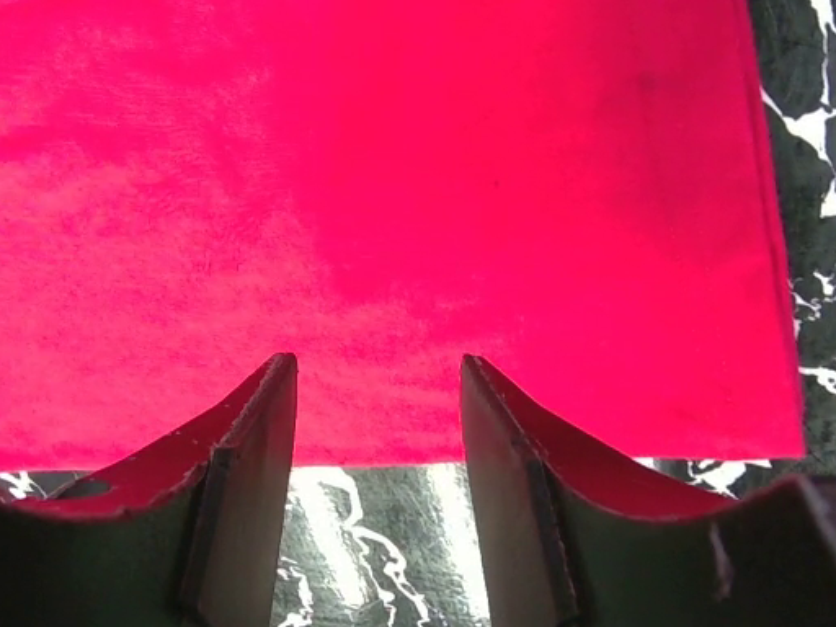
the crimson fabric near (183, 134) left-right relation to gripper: left
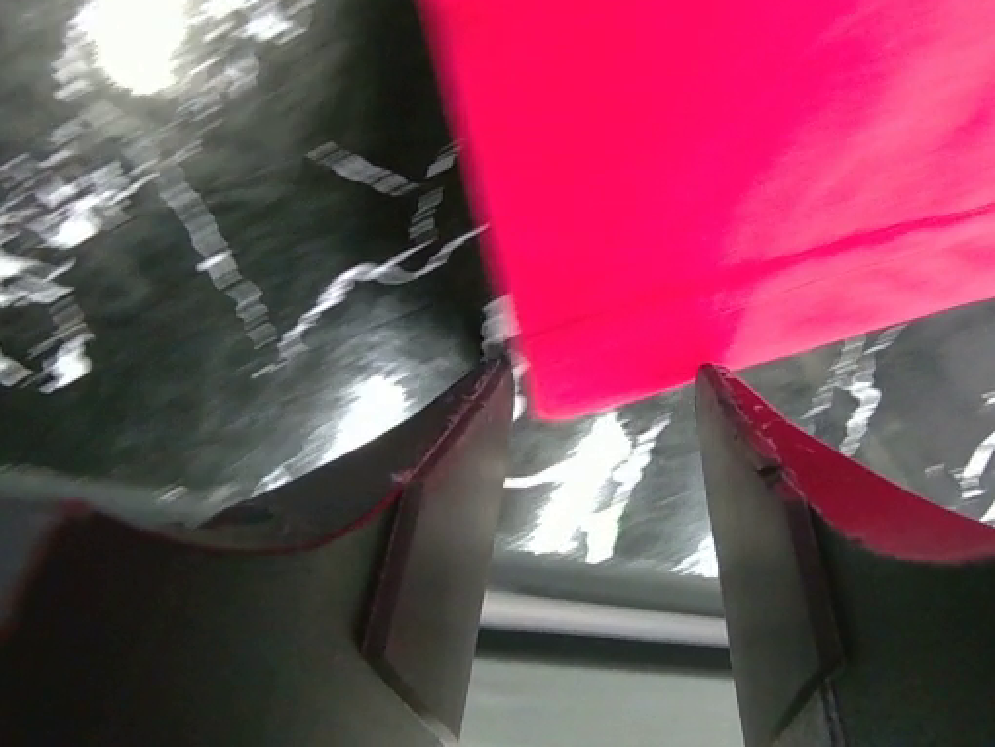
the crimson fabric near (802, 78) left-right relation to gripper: right
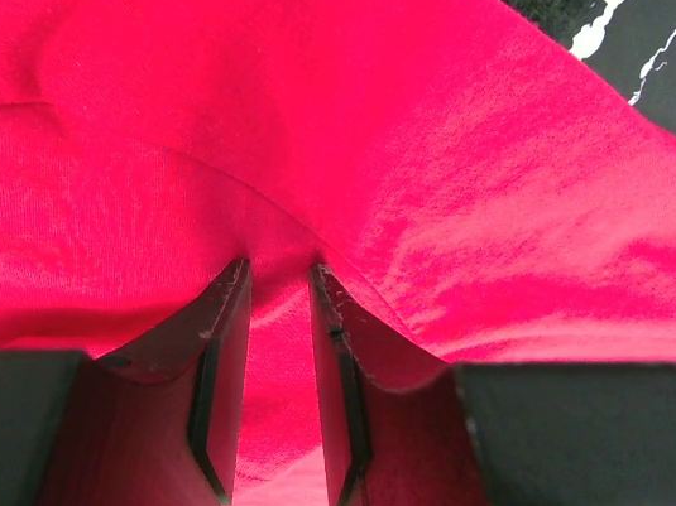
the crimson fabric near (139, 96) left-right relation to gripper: left
